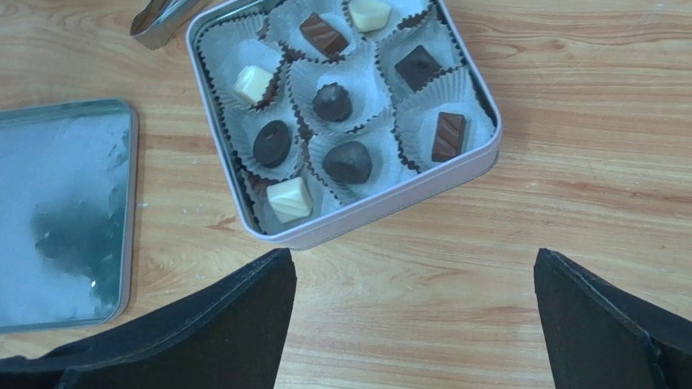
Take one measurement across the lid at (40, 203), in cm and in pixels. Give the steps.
True size ≈ 19.0 cm
Edge pixels: (40, 106), (40, 328)
Apparent size = 328 − 106 = 222 px
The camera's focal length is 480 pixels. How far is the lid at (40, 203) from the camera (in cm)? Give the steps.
Depth = focal length × true size ÷ apparent size = 480 × 19.0 ÷ 222 = 41.1 cm
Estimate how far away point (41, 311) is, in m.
0.380
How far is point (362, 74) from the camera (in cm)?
36.9
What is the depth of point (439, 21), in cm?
35.3
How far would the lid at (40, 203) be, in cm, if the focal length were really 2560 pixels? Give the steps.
Depth = focal length × true size ÷ apparent size = 2560 × 19.0 ÷ 222 = 219.1 cm
